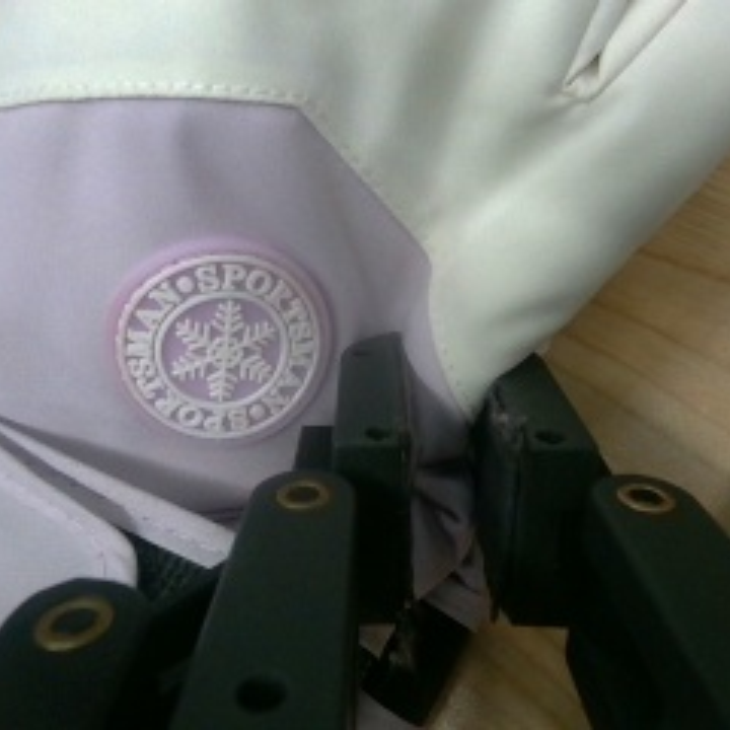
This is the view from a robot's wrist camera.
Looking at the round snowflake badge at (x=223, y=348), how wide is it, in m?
0.025 m.
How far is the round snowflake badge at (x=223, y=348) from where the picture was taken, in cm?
8.3 cm.
